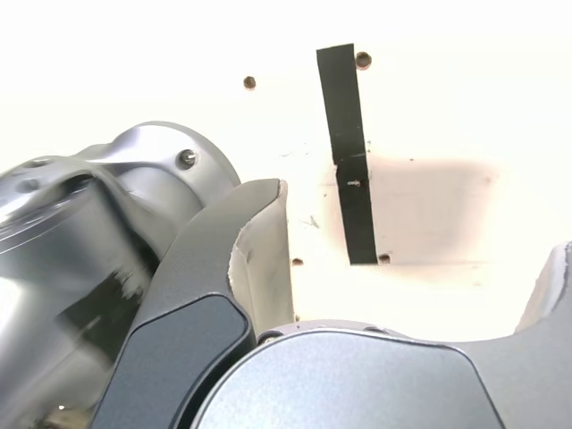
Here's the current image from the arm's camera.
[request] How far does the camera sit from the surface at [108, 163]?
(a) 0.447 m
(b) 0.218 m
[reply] (b) 0.218 m
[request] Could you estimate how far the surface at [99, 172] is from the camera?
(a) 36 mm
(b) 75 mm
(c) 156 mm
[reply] (c) 156 mm
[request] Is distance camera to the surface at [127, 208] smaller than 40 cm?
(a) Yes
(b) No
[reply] (a) Yes
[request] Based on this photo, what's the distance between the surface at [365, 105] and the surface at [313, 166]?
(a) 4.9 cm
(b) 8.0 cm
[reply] (a) 4.9 cm
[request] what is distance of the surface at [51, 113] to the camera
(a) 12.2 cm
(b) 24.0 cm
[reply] (b) 24.0 cm
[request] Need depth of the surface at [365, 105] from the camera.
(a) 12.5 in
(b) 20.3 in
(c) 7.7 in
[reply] (c) 7.7 in
